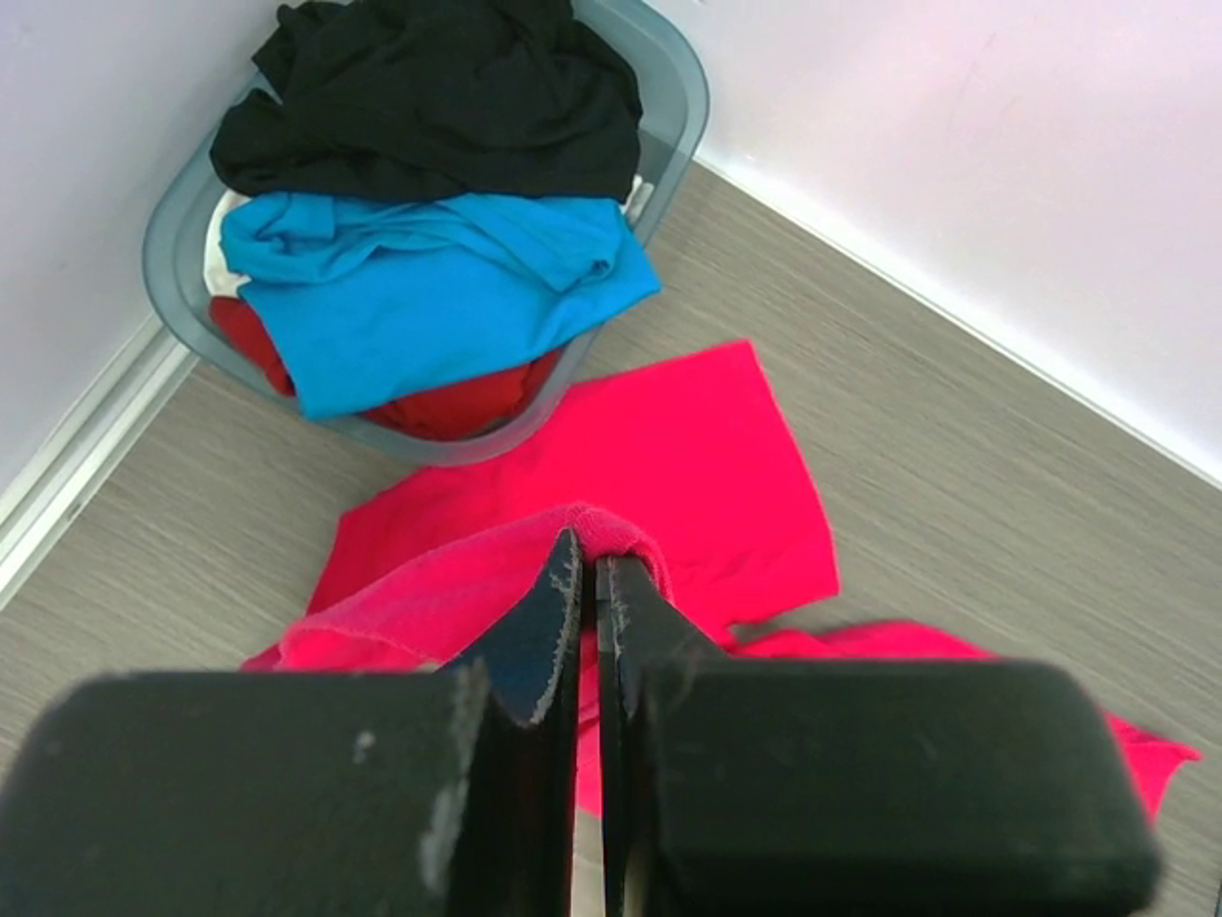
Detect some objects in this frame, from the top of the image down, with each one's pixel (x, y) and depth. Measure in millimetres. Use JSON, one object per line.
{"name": "gray plastic laundry basket", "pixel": [673, 83], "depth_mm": 522}
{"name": "black cloth", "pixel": [379, 100], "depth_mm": 425}
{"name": "white cloth", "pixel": [218, 279], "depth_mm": 421}
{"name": "blue cloth", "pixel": [363, 304], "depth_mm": 408}
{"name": "dark red cloth", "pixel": [463, 409], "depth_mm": 430}

